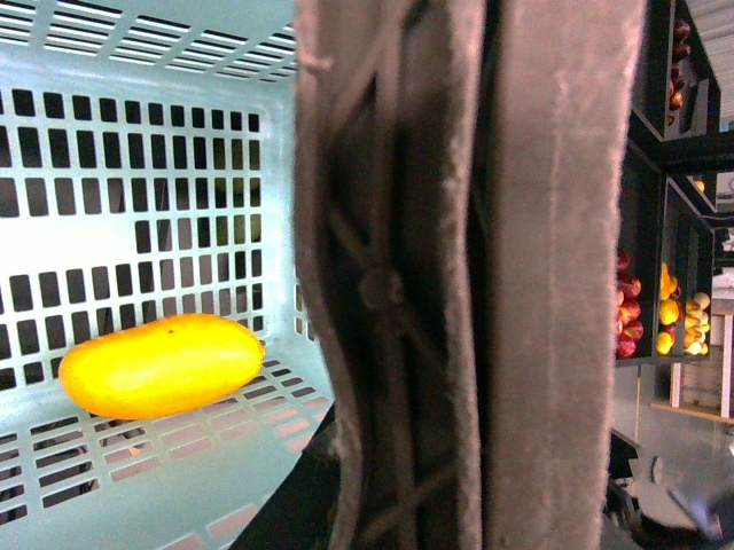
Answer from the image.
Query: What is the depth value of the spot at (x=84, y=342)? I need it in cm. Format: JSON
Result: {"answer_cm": 14.7}
